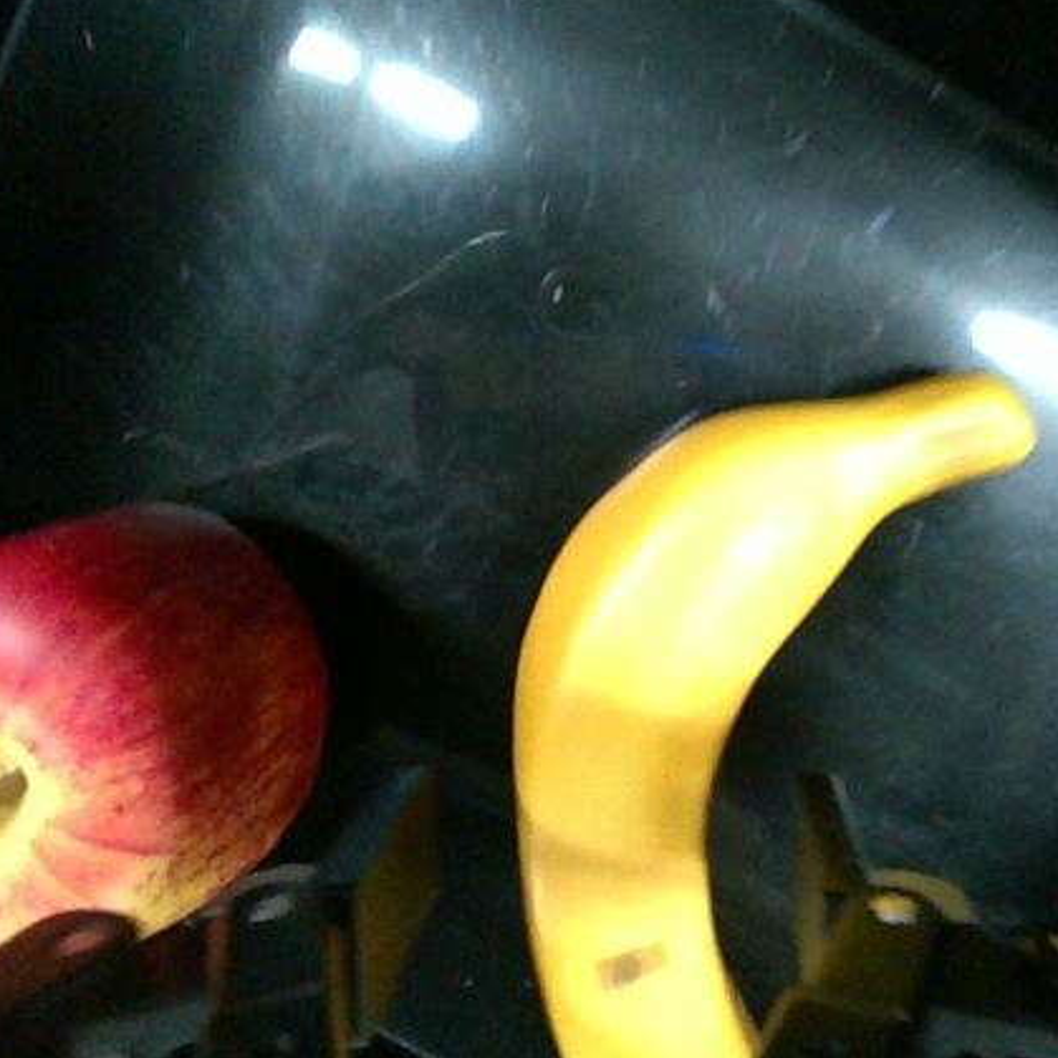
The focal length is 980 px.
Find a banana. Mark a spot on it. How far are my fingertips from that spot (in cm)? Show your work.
Where the fingertips would meet: at (608, 855), depth ≈ 16.4 cm
Banana: at (675, 589), depth ≈ 14.2 cm
Ahead = object depth − fingertip depth = 14.2 − 16.4 = -2.2 cm
Right of the fingertips ≈ 1.1 cm
Down from the fingertips ≈ -4.7 cm
Distance = √(ahead² + right² + down²) = √((-2.2)² + 1.1² + (-4.7)²) = 5.3 cm
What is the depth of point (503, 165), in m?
0.174
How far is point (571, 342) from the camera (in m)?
0.178
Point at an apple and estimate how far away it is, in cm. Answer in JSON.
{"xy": [92, 690], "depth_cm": 12.8}
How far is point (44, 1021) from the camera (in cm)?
9.5
